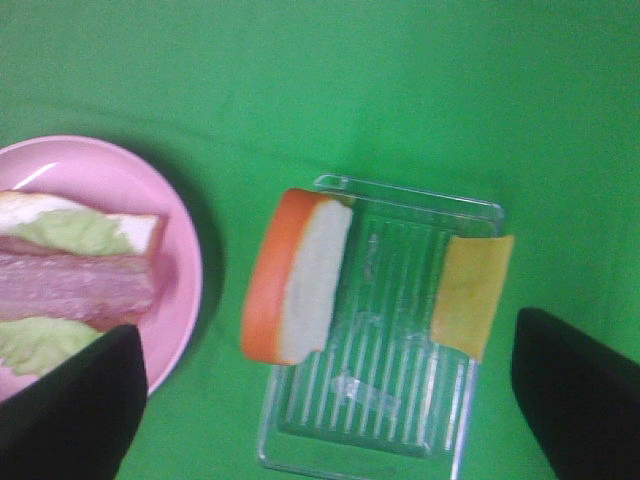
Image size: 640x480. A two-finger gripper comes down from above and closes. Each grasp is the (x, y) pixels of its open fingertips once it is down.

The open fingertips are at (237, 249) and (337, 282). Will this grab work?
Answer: Yes

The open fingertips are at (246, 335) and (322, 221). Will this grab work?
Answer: No

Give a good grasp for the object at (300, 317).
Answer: [[239, 266], [329, 284]]

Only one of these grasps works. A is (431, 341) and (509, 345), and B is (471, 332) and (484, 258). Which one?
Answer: A

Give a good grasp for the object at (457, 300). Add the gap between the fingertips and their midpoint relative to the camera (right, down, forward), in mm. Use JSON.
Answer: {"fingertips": [[439, 296], [523, 297]], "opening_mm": 55, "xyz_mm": [107, 50, 332]}

